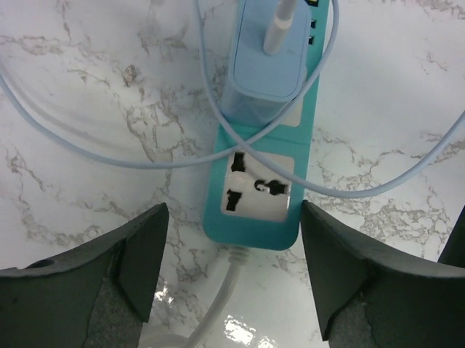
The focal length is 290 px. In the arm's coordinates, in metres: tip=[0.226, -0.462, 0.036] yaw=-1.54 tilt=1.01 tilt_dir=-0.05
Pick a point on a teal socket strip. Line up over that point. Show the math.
Teal socket strip: pixel (251, 230)
Where the gripper would land: (233, 210)
Offset right in the picture ≈ 0.007 m
Offset up in the picture ≈ -0.010 m
Picture right, in the arm's axes = (cos(yaw), sin(yaw)) = (cos(-1.54), sin(-1.54)) = (0.031, -1.000)
Picture up, in the arm's axes = (-sin(yaw), cos(yaw)) = (1.000, 0.031)
Move = offset right × picture right + offset up × picture up = 0.007 × (0.031, -1.000) + (-0.010) × (1.000, 0.031) = (-0.010, -0.007) m
Target = tip + move = (0.226, -0.462) + (-0.010, -0.007) = (0.216, -0.469) m
Distance to move = √((-0.010)² + (-0.007)²) = 0.012 m
Already lined up (within 0.02 m)? 0.012 < 0.02, so yes
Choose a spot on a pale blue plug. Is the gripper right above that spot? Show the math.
Pale blue plug: pixel (265, 61)
Where the gripper would land: (233, 210)
Offset right in the picture ≈ 0.006 m
Offset up in the picture ≈ 0.053 m
Picture right, in the arm's axes = (cos(yaw), sin(yaw)) = (cos(-1.54), sin(-1.54)) = (0.031, -1.000)
Picture up, in the arm's axes = (-sin(yaw), cos(yaw)) = (1.000, 0.031)
Move = offset right × picture right + offset up × picture up = 0.006 × (0.031, -1.000) + 0.053 × (1.000, 0.031) = (0.053, -0.004) m
Target = tip + move = (0.226, -0.462) + (0.053, -0.004) = (0.279, -0.466) m
Distance to move = √(0.053² + (-0.004)²) = 0.053 m
Lined up (within 0.02 m)? 0.053 ≥ 0.02, so no
